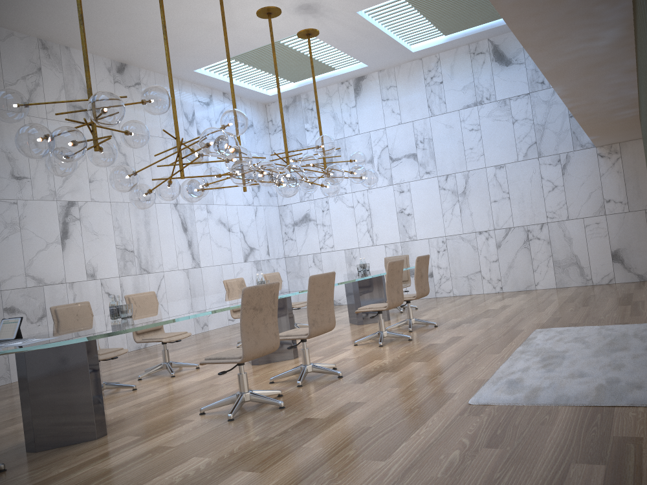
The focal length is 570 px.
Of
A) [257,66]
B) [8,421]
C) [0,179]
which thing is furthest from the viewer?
[257,66]

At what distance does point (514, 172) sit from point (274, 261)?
566 centimetres

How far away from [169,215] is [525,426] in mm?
8451

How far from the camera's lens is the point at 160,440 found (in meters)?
4.08

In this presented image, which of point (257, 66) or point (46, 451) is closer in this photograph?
point (46, 451)

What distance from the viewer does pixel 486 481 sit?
2707 millimetres

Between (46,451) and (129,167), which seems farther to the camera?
(129,167)

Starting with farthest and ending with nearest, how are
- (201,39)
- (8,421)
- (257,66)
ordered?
(257,66), (201,39), (8,421)

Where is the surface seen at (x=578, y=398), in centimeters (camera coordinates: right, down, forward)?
(167, 102, 377)

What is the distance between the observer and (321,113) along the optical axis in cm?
1317

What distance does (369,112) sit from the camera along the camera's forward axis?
1260 centimetres

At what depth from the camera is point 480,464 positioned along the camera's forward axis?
9.57ft

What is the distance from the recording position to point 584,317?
704 cm

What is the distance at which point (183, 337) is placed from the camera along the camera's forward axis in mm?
6860

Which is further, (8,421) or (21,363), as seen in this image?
(8,421)

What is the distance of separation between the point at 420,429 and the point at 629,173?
28.0ft

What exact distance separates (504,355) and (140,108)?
7837 mm

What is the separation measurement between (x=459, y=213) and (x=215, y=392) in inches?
299

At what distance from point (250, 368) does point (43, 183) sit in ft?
14.8

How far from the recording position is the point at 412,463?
3.04 metres

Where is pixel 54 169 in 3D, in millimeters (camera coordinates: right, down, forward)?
(-2525, -682, 5370)

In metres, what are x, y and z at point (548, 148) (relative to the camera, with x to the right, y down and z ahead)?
(4.25, -1.78, 10.83)

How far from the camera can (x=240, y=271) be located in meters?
12.3
